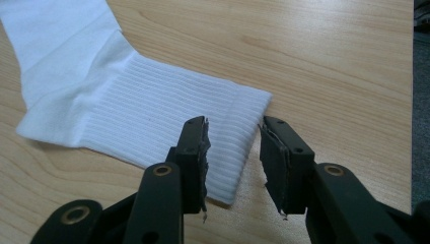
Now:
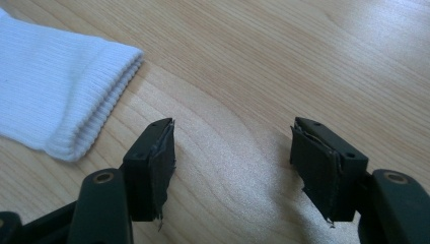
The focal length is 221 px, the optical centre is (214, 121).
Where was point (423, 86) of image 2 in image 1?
[206, 49]
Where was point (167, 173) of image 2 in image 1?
on the gripper
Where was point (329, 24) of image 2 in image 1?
[141, 19]
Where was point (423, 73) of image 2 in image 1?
[207, 39]
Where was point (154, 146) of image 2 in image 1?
on the gripper
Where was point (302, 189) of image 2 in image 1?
on the gripper
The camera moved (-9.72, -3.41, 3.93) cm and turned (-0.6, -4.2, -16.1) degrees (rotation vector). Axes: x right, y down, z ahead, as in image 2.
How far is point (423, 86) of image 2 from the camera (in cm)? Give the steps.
In image 1: (206, 49)
Lens distortion: small
Corrected for the turn = (206, 49) rotated by (0.6, 4.2, 16.1) degrees = (243, 49)
Shift in x = 243 - 423 = -180 px
Pixels from centre = 243 - 214 = 29 px
Depth = (focal length * move right - pixels from centre * move ahead) / shift = (221 * (-9.72) - 29 * 3.93) / (-180) = (-2148.12 - 113.97) / (-180) = -2262.09 / (-180) = 12.6 cm
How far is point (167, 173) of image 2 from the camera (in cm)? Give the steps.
In image 1: it moves with the camera, so can't triangulate
Depth by eye: about 8.2 cm
